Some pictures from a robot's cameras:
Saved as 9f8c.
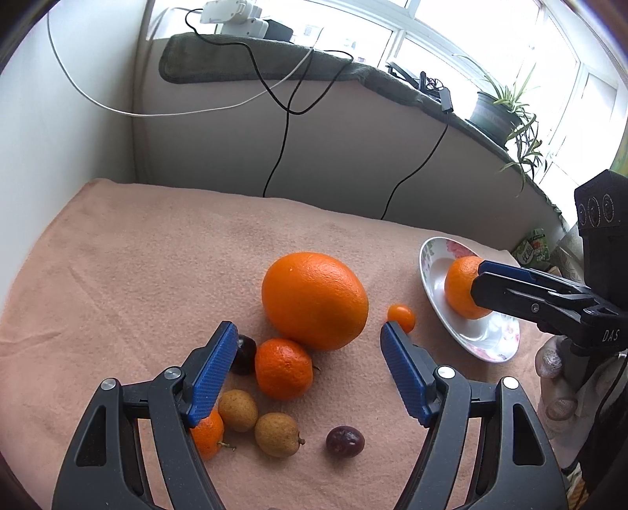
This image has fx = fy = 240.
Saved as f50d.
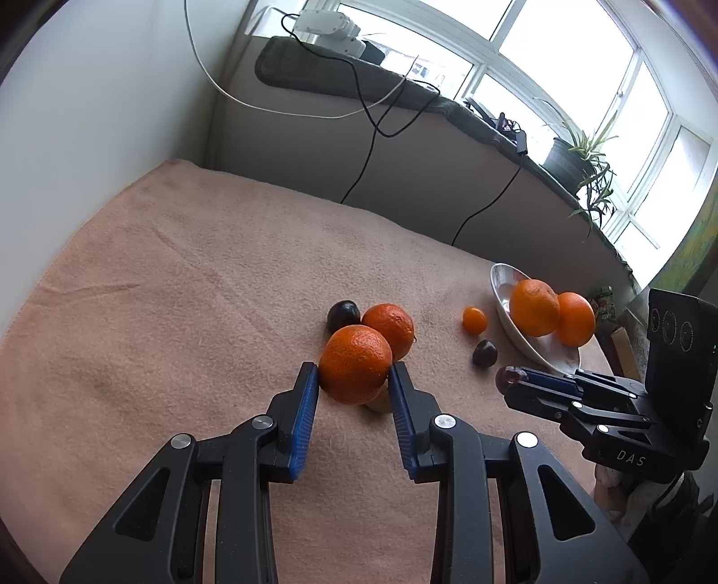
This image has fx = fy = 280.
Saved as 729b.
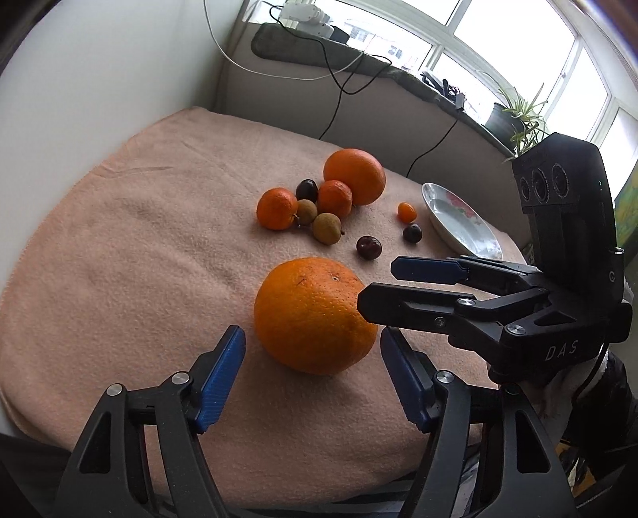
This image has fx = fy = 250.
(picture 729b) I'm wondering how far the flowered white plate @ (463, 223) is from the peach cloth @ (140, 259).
The segment joining the peach cloth @ (140, 259) and the flowered white plate @ (463, 223) has a length of 46.0 cm.
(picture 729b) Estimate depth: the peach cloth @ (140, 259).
The picture puts the peach cloth @ (140, 259) at a depth of 14.3 cm.
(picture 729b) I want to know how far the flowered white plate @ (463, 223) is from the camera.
Along the camera's viewing axis, the flowered white plate @ (463, 223) is 37.6 cm out.
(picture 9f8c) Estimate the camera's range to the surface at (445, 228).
The surface at (445, 228) is at a depth of 55.5 cm.
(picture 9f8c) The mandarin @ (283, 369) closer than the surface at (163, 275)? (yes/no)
yes
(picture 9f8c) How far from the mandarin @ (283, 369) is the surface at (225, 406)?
Measured in 3D, the distance from the surface at (225, 406) to the mandarin @ (283, 369) is 4.2 cm.
